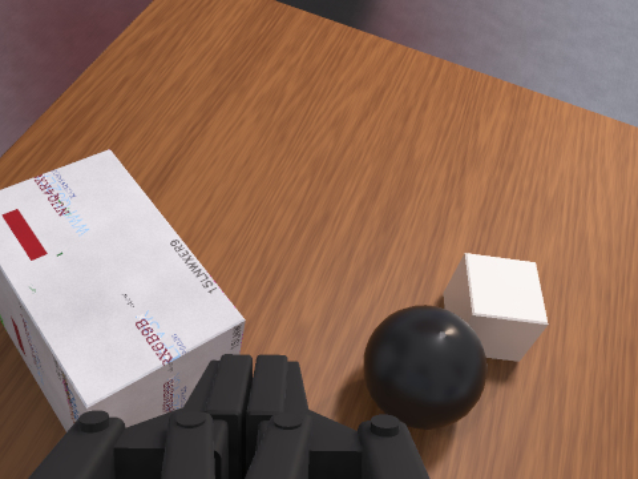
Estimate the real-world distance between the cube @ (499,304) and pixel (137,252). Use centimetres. 21 cm
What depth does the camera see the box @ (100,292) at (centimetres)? 31 cm
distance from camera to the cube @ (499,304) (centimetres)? 41 cm
